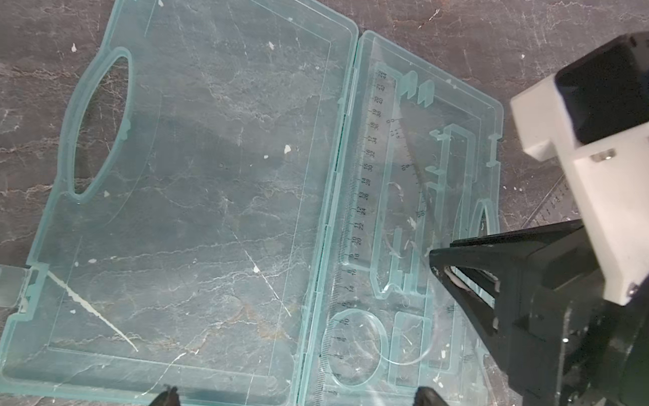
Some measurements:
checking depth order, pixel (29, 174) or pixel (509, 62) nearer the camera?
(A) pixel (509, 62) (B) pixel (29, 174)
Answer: B
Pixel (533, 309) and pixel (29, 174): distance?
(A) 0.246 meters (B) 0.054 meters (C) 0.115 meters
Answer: A
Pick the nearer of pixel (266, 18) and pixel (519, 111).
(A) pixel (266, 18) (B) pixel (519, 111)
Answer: B
